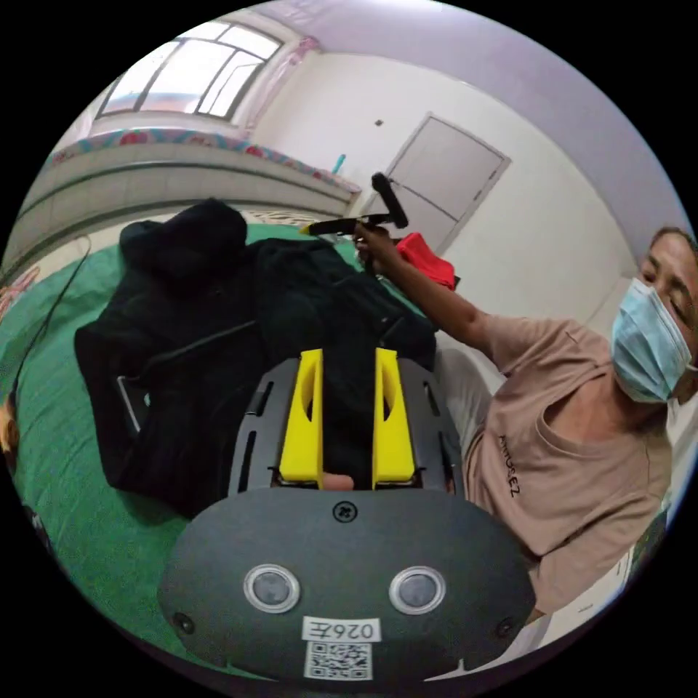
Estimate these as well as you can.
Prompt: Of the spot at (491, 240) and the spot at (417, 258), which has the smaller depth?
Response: The spot at (417, 258).

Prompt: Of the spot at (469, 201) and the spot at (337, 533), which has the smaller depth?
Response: The spot at (337, 533).

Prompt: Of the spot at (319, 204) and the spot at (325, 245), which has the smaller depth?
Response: The spot at (325, 245).

